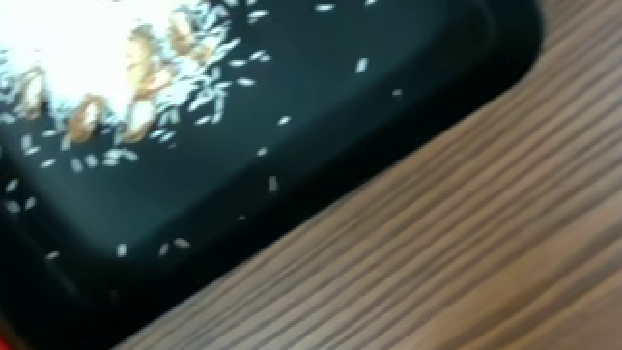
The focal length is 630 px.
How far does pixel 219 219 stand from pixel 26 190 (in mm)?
98

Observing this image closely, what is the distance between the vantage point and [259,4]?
0.912 feet

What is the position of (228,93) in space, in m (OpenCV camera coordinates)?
(-0.038, -0.038, 0.290)

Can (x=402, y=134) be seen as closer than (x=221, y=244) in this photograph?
Yes

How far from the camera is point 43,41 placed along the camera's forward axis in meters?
0.29

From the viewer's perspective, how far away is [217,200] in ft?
1.00

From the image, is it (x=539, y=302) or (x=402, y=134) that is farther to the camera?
(x=539, y=302)

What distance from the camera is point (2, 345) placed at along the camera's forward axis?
0.33 meters

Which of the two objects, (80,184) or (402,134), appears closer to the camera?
(402,134)

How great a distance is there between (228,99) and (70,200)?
3.78 inches

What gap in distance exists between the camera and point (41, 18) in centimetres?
28.3

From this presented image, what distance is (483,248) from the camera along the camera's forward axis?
0.31 meters

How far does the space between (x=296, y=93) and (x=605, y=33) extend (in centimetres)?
14.0

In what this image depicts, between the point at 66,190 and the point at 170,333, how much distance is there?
9.2 centimetres

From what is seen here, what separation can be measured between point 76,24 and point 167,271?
127 millimetres

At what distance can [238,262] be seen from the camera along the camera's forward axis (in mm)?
282

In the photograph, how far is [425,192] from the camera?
0.987 feet

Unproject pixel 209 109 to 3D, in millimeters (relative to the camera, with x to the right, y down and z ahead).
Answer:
(-48, -31, 292)

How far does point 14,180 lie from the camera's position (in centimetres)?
30.8

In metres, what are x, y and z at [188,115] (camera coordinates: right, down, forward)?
(-0.058, -0.028, 0.294)

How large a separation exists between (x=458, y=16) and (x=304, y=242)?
12.9cm
